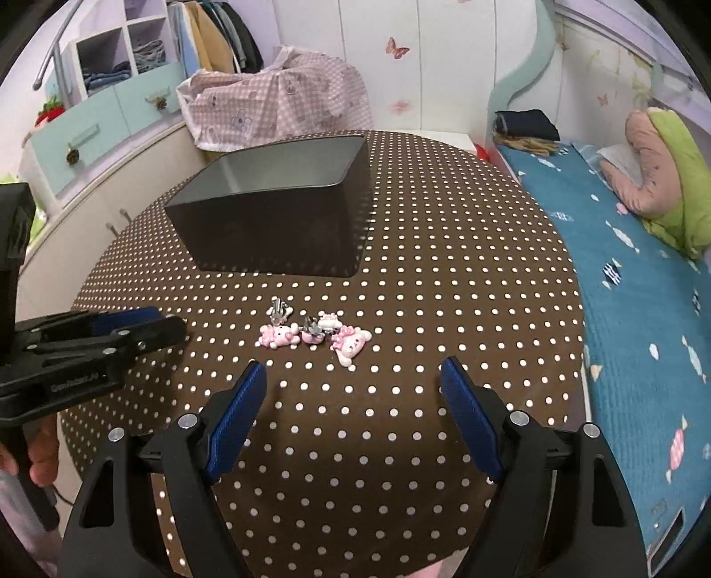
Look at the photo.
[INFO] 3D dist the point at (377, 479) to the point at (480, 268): 15 cm.
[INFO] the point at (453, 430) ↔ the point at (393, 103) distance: 162 cm.
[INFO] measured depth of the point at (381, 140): 37 cm.
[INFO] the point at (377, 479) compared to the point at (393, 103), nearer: The point at (377, 479).
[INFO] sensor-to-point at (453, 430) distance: 11 cm.
